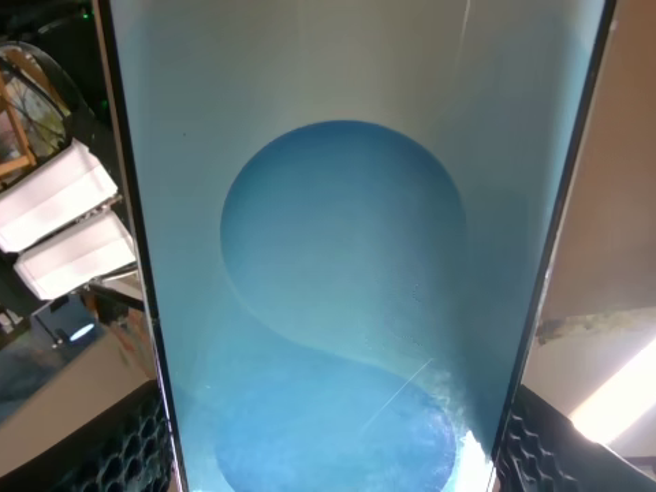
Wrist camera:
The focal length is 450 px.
The estimated depth of the surface at x=401, y=317 from the camera is 3.1 inches.
The distance from the camera to the surface at x=78, y=189 comes out to 15.1 inches.
From the lens, the surface at x=647, y=224 is about 28.9 inches away.
